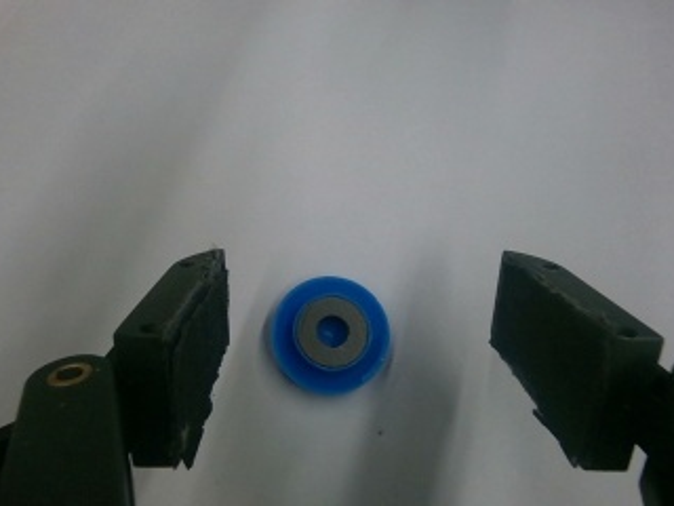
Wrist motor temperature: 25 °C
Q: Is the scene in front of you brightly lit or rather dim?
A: The scene is rather dim, with soft shadows on the pale surface.
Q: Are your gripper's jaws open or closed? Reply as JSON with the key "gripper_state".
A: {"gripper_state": "open"}
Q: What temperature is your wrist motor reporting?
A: The wrist motor is reporting 25 °C.
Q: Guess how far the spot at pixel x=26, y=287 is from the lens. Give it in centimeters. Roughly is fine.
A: 12
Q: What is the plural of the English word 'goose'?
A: The plural of 'goose' is 'geese'.
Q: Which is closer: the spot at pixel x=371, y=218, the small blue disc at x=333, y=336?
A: small blue disc at x=333, y=336
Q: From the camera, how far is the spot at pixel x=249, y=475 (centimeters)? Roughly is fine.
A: 11
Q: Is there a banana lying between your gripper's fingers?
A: No, there is no banana there.
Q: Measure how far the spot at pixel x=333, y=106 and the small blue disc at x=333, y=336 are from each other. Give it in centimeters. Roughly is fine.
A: 8
